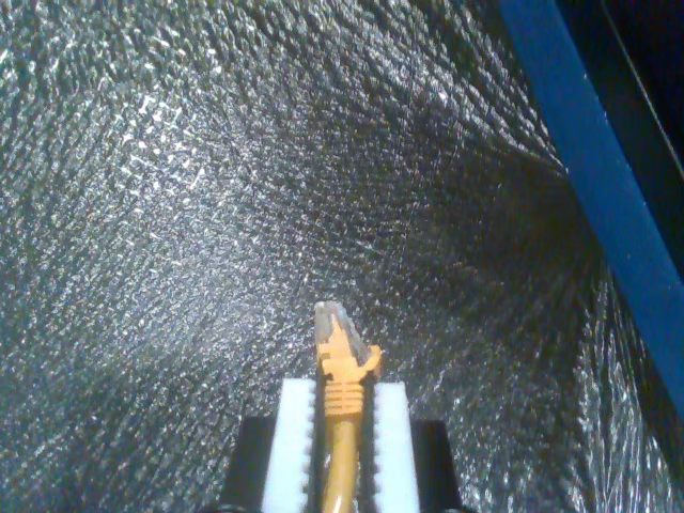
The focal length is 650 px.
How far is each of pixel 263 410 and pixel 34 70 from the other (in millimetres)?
261

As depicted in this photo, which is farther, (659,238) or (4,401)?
(659,238)

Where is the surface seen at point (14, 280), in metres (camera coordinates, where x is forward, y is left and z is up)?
(0.340, 0.174, -0.014)

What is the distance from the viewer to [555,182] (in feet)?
1.380

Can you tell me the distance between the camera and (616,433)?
371mm

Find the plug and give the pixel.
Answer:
(333, 326)

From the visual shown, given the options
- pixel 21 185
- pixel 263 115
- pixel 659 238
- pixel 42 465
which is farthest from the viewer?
pixel 659 238

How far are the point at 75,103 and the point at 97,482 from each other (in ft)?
0.671

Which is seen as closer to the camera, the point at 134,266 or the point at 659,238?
the point at 134,266

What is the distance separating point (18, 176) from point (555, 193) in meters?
0.316

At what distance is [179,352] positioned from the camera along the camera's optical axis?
346 millimetres

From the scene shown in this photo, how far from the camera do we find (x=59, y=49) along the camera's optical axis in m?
0.373

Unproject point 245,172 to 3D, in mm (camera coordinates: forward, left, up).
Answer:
(379, 61, 47)

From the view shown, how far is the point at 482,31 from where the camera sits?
0.434 meters

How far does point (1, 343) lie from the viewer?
331 mm

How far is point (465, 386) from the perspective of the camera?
0.367 metres

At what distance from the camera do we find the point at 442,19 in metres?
0.429

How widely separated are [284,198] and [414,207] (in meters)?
0.079

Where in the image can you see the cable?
[343, 428]
